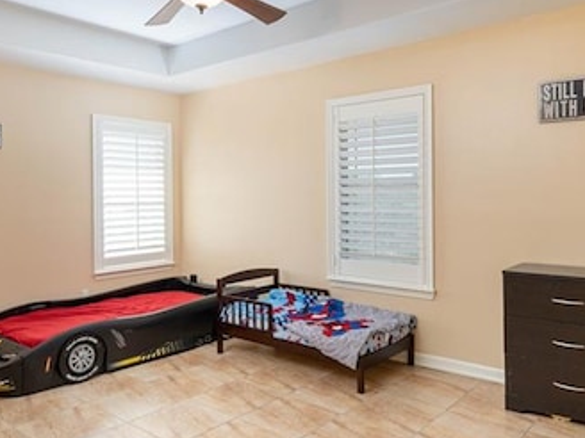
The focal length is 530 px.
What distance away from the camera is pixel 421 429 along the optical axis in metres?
3.26

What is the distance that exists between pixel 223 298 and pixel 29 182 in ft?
7.01

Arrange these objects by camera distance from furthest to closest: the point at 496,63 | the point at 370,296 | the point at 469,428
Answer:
the point at 370,296
the point at 496,63
the point at 469,428

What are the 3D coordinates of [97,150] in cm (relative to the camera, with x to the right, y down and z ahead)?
(-202, -71, 540)

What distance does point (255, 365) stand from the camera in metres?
4.42

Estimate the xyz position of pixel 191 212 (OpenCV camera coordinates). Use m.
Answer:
(-1.20, -0.08, 6.24)

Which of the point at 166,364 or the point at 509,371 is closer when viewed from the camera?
the point at 509,371

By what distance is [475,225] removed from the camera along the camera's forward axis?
13.4 feet

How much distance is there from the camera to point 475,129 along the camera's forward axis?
4057 millimetres

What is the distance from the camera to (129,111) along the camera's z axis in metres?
5.71

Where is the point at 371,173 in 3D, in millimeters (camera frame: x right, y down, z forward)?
(682, -401, 4626)

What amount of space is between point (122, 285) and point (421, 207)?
329 cm

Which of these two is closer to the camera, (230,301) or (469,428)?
(469,428)

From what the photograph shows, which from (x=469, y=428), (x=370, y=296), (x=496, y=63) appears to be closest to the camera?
(x=469, y=428)

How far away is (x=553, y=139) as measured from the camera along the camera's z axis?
371 centimetres

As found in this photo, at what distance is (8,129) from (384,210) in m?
3.47

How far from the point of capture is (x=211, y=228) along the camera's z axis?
19.8 ft

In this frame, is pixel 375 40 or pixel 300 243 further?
pixel 300 243

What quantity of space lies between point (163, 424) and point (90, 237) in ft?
8.74

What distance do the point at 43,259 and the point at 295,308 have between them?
97.5 inches

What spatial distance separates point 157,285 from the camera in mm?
5814

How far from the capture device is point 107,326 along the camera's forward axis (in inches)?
164

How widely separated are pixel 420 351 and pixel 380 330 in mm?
621
